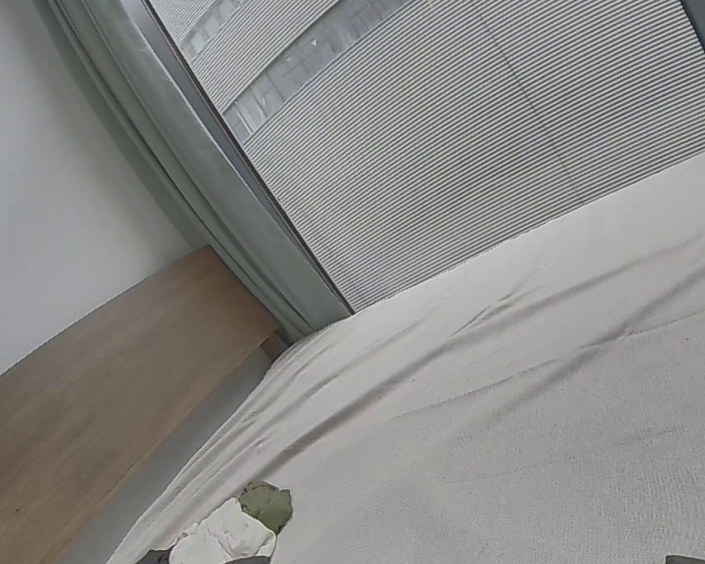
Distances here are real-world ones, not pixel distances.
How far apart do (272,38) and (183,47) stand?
38.2cm

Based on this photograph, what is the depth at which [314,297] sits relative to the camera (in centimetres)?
145.5

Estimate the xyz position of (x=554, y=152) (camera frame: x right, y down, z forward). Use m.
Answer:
(0.521, -0.364, 1.043)

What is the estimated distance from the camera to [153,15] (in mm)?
1423

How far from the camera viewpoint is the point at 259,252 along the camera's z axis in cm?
142.2

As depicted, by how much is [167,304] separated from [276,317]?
0.378 meters

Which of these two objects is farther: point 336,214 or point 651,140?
point 336,214

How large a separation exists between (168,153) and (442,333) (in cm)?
113.3

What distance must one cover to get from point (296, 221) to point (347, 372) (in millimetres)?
749

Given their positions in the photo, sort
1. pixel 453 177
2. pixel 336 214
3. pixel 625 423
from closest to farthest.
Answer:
pixel 625 423
pixel 453 177
pixel 336 214

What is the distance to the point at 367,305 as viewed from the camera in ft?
4.813

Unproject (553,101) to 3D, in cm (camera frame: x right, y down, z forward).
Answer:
(50.0, -49.2, 100.6)

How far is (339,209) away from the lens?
4.591ft

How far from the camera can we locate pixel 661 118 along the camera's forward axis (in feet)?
2.911

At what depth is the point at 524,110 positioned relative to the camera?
3.445 feet

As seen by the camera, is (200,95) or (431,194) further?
(200,95)

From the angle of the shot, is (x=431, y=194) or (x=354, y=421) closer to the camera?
(x=354, y=421)

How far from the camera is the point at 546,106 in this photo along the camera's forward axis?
101.8cm

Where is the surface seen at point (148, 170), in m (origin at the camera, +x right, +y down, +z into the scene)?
(-0.719, -0.394, 1.479)

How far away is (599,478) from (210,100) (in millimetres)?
1585

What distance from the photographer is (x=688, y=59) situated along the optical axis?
812 mm

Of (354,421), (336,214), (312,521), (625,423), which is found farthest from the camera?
(336,214)

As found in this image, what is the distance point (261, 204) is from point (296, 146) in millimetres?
214
